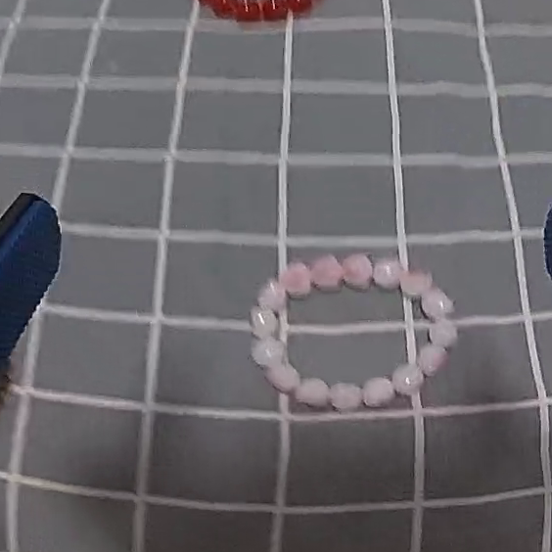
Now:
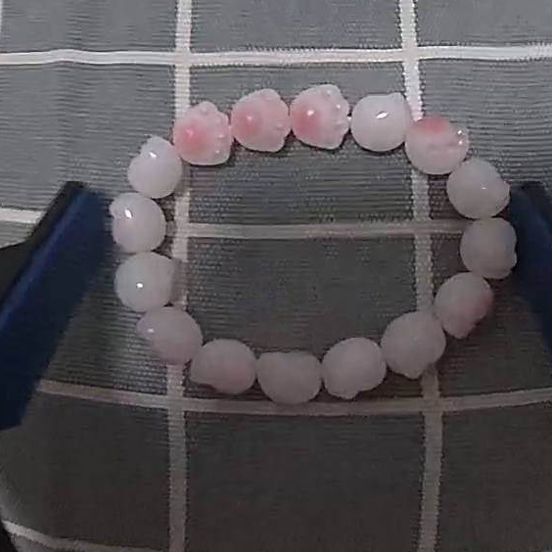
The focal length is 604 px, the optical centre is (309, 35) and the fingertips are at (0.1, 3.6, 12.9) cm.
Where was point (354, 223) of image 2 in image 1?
[375, 324]
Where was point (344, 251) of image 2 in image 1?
[369, 338]
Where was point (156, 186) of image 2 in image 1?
[272, 304]
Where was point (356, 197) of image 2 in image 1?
[375, 311]
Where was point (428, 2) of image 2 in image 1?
[411, 211]
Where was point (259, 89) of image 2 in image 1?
[325, 255]
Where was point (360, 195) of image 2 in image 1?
[377, 310]
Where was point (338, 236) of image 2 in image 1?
[366, 331]
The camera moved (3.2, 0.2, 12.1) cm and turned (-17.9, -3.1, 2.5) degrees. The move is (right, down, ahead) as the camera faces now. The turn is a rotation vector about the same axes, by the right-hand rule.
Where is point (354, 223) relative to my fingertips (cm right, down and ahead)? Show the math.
In image 1: (375, 324)
Lens distortion: too large to triangulate
Depth by eye ≈ 11.5 cm
Right of the camera = (x − centre x) × depth / focal length = (354 − 309) × 11.5 / 604 = 0.9 cm
Down from the camera = (y − centre y) × depth / focal length = (223 − 35) × 11.5 / 604 = 3.6 cm
Offset = (right, down, depth) − fingertips = (0.9, 3.6, 11.5) − (0.1, 3.6, 12.9) = (0.8, 0.0, -1.4) cm
If I closed now, would that point be between the fingertips? yes
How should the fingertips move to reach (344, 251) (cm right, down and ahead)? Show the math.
In image 1: (369, 338)
Lens distortion: too large to triangulate
Depth by eye ≈ 11.3 cm
Right of the camera ≈ 0.7 cm
Down from the camera ≈ 4.2 cm
Offset = (right, down, depth) − fingertips = (0.7, 4.2, 11.3) − (0.1, 3.6, 12.9) = (0.6, 0.6, -1.6) cm
If I closed now, would that point be between the fingertips? yes
